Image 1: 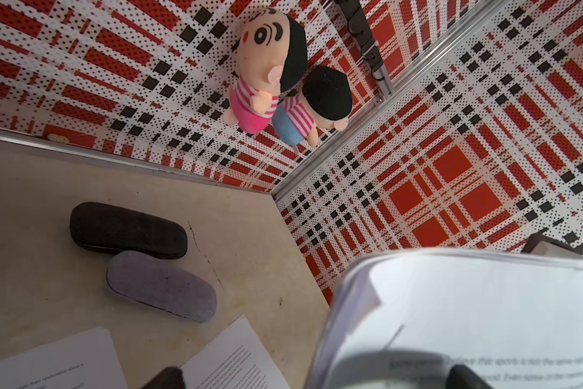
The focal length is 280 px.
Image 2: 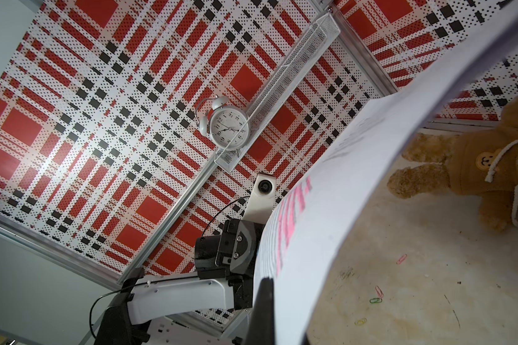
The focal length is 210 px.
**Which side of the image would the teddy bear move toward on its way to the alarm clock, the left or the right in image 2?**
Left.

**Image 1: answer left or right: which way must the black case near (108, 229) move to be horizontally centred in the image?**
Right.

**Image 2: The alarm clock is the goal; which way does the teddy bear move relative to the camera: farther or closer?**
Farther.

